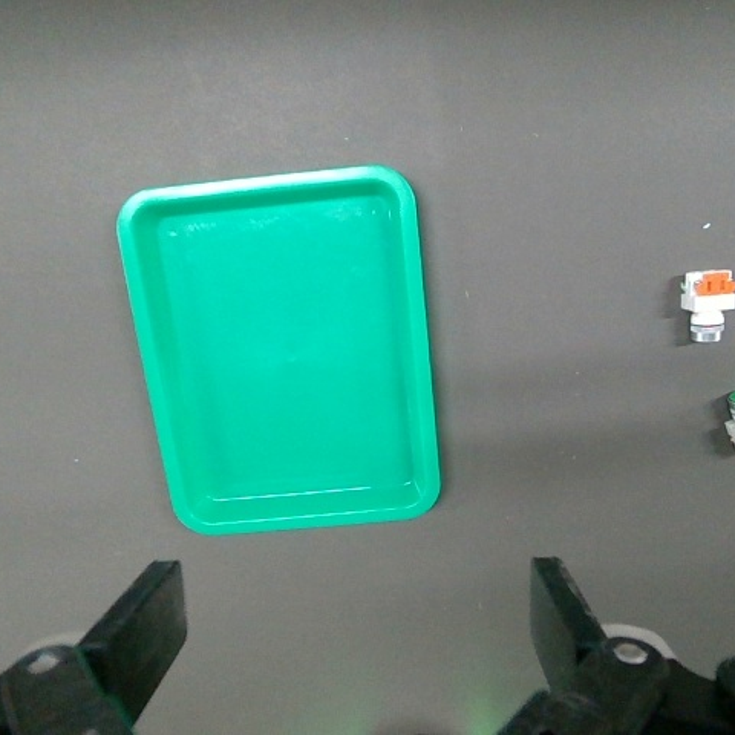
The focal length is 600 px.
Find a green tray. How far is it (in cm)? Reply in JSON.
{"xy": [277, 302], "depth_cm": 56.0}
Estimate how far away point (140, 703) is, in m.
0.124
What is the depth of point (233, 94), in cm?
51.8
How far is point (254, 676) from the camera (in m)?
0.662
